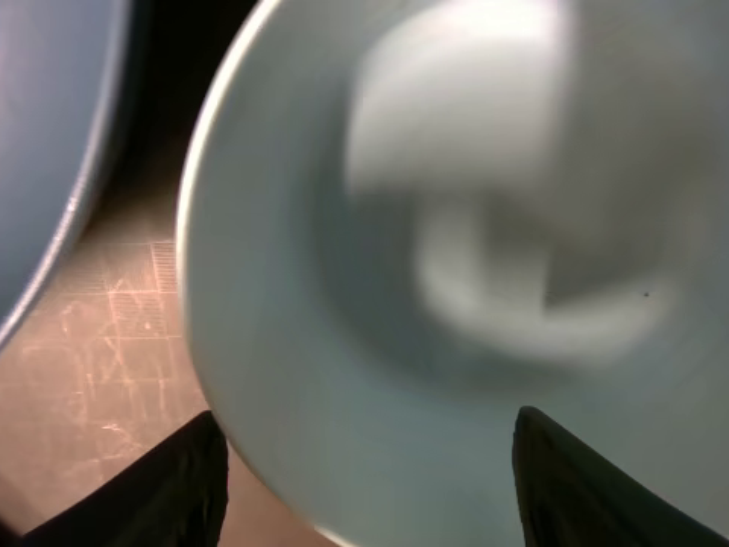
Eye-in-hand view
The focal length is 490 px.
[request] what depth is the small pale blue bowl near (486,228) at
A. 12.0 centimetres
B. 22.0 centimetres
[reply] A
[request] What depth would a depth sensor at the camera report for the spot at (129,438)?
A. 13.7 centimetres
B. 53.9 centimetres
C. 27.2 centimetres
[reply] A
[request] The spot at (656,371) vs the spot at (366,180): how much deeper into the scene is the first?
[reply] 2.0 centimetres.
